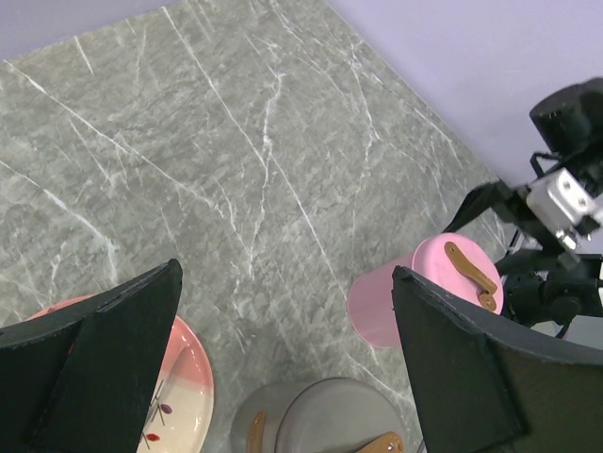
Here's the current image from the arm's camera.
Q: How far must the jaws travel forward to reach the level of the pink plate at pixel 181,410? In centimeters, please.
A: 1.2
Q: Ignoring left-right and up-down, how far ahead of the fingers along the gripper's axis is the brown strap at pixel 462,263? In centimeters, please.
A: 13.7
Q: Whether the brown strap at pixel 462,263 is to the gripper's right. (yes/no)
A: yes
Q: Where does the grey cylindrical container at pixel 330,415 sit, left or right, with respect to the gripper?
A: right
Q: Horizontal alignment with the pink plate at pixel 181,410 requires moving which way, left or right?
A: left
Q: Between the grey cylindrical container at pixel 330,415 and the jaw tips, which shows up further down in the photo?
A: the grey cylindrical container at pixel 330,415
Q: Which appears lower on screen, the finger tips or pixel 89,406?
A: pixel 89,406
